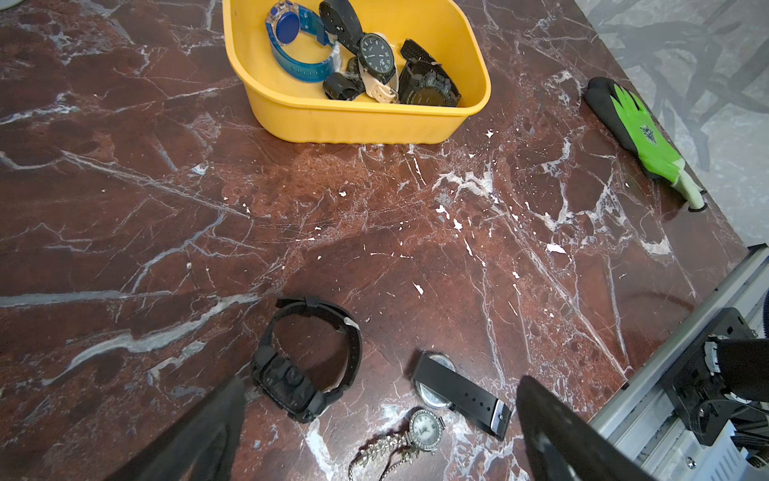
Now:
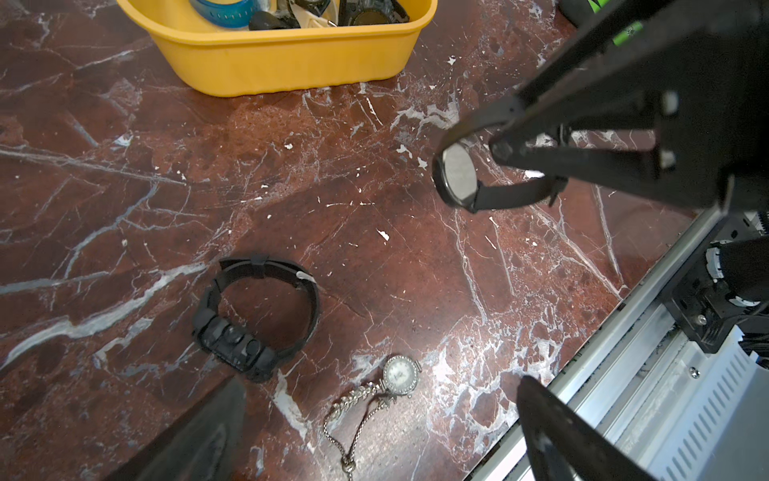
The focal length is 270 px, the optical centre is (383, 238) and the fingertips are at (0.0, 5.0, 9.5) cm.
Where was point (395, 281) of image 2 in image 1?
[425, 334]
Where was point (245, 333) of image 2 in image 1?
[303, 376]
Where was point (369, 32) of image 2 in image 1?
[432, 112]
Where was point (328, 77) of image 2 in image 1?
[386, 138]
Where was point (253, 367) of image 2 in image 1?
[306, 410]
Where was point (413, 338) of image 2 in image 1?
[437, 393]
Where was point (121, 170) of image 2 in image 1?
[194, 196]
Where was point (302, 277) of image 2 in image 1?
[349, 323]
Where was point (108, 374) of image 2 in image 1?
[159, 392]
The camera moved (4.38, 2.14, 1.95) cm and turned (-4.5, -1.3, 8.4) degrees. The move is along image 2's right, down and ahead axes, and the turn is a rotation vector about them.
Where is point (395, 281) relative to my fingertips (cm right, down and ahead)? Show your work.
Same point in image 1: (425, 334)
Lens distortion: small
Corrected for the turn = (425, 334) rotated by (4.5, 1.3, -8.4) degrees = (442, 304)
Shift in x = 442 - 395 = 47 px
Pixels from centre = 442 - 383 = 59 px
Depth = (focal length · move right - pixels from centre · move ahead) / shift = (270 · 4.38 - 59 · 1.95) / 47 = (1182.6 - 115.05) / 47 = 1067.55 / 47 = 22.7 cm
Right of the camera ≈ 1.0 cm
Down from the camera ≈ 3.3 cm
From the fingertips = (right, down, depth) - fingertips = (1.0, 3.3, 22.7) - (0.0, 5.0, 9.5) = (1.0, -1.7, 13.2) cm
Is that point where the fingertips would close? no
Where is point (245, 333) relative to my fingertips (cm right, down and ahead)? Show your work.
Same point in image 1: (303, 376)
Lens distortion: small
Corrected for the turn = (303, 376) rotated by (4.5, 1.3, -8.4) degrees = (331, 359)
Shift in x = 331 - 245 = 86 px
Pixels from centre = 331 - 383 = -52 px
Depth = (focal length · move right - pixels from centre · move ahead) / shift = (270 · 4.38 - (-52) · 1.95) / 86 = (1182.6 - (-101.4)) / 86 = 1284 / 86 = 14.9 cm
Right of the camera ≈ -7.6 cm
Down from the camera ≈ 4.9 cm
From the fingertips = (right, down, depth) - fingertips = (-7.6, 4.9, 14.9) - (0.0, 5.0, 9.5) = (-7.6, -0.1, 5.4) cm
Is that point where the fingertips would close? no
